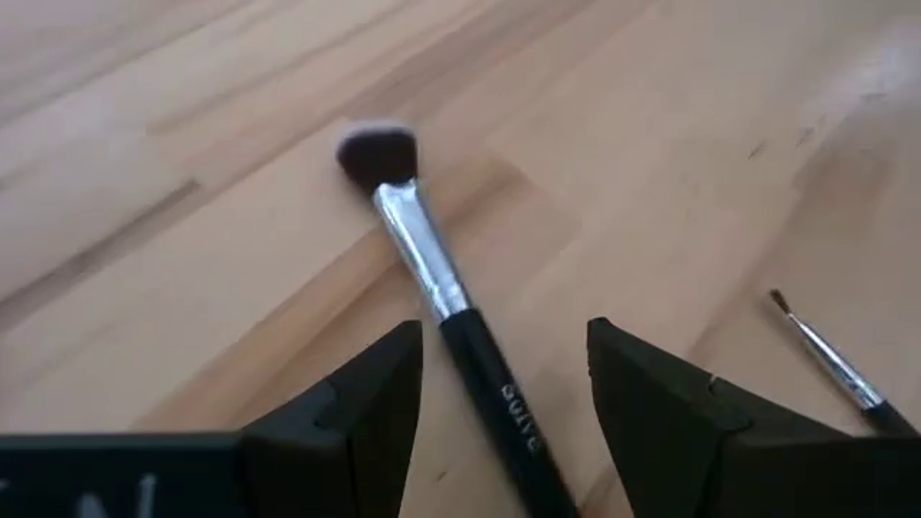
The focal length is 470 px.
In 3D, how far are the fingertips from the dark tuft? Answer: 75 millimeters.
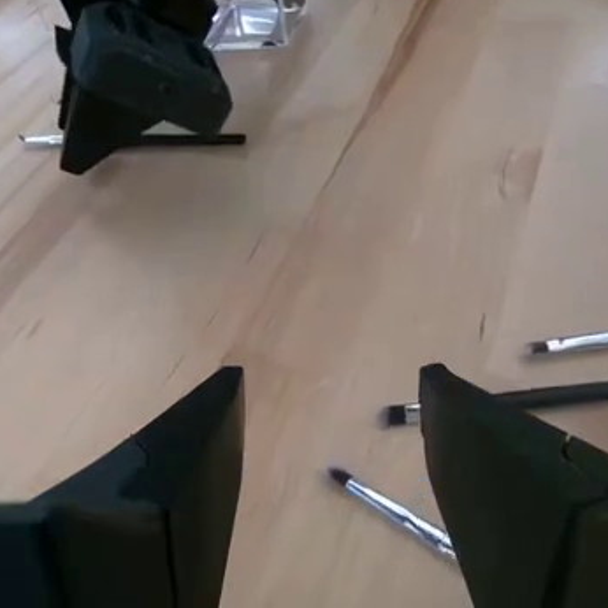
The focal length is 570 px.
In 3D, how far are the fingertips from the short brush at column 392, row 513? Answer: 86 millimeters.
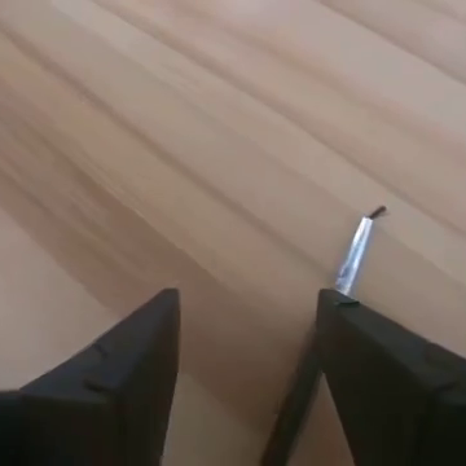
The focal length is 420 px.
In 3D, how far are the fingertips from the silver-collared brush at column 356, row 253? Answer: 42 millimeters.
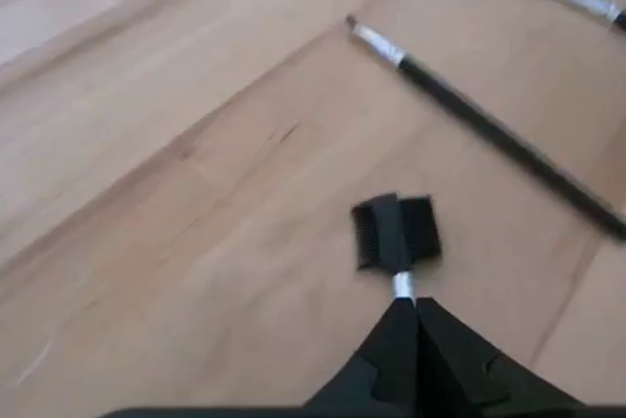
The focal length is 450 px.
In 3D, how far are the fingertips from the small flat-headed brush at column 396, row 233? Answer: 30 millimeters.
